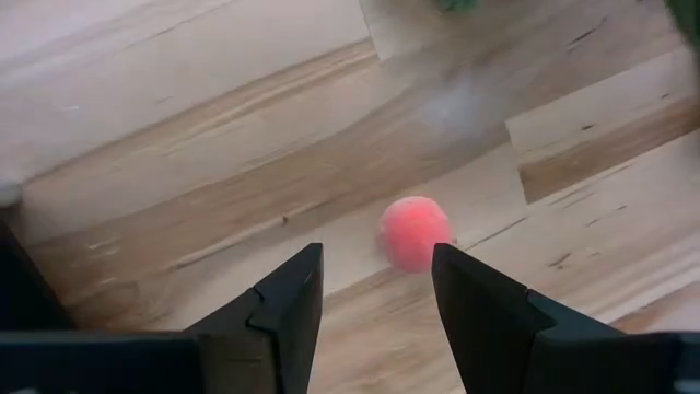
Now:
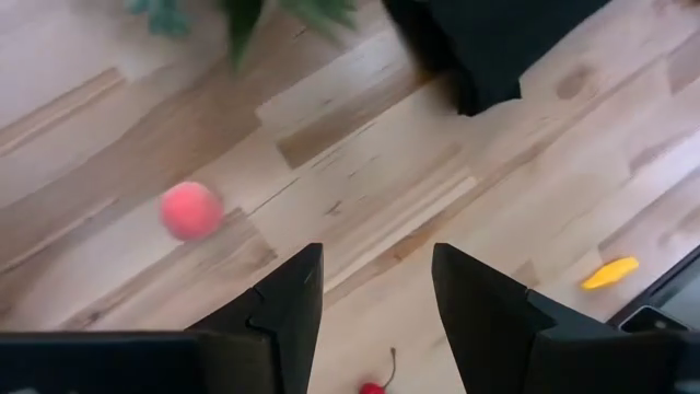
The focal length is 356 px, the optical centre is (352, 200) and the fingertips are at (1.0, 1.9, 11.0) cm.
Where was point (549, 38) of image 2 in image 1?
out of view
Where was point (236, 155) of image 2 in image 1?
[472, 173]
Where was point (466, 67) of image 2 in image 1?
out of view
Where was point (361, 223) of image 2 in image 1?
[584, 286]
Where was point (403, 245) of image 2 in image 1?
[625, 323]
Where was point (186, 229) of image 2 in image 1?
[402, 251]
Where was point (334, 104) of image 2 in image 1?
[594, 131]
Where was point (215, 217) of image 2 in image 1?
[433, 245]
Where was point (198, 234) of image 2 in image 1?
[412, 261]
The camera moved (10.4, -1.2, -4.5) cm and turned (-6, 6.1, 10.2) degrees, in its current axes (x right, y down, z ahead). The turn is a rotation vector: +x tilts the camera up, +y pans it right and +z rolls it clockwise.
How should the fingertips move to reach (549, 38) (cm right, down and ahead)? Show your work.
Match in image 1: out of view, so can't triangulate
Depth by eye: about 24.4 cm
Right of the camera: about 13.7 cm
Down from the camera: about -11.2 cm
Offset = (right, down, depth) - fingertips = (13.7, -11.2, 24.4) - (1.0, 1.9, 11.0) = (12.7, -13.1, 13.4) cm
Would the fingertips close on that exact spot? no
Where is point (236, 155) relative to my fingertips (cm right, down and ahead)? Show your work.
Match in image 1: (472, 173)
Lens distortion: small
Corrected for the turn = (472, 173) rotated by (6, -6.1, -10.2) degrees = (423, 119)
Shift in x = 423 - 236 = 187 px
Pixels from centre = 423 - 352 = 71 px
Depth = (focal length * move right - pixels from centre * move ahead) / shift = (356 * 10.4 - 71 * (-4.5)) / 187 = (3702.4 - (-319.5)) / 187 = 4021.9 / 187 = 21.5 cm
Right of the camera = (x - centre x) * depth / focal length = (236 - 352) * 21.5 / 356 = -7.0 cm
Down from the camera = (y - centre y) * depth / focal length = (155 - 200) * 21.5 / 356 = -2.7 cm
Offset = (right, down, depth) - fingertips = (-7.0, -2.7, 21.5) - (1.0, 1.9, 11.0) = (-8.0, -4.6, 10.5) cm
Would the fingertips close on that exact spot? no
